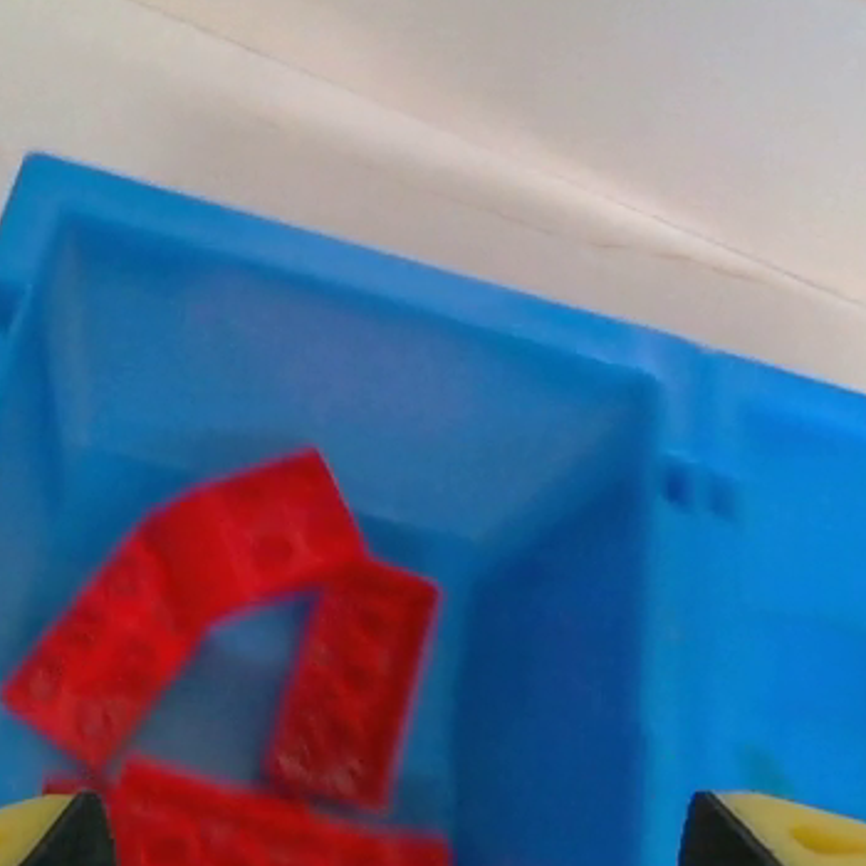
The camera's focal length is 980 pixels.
1. Of the two upright gridlines in a rule-of-thirds overlay, which one, right or left, is closer to the red lego near 265,533?
left
2. Is a left pan the correct fix for the blue plastic tray near 721,570 being off-centre?
no
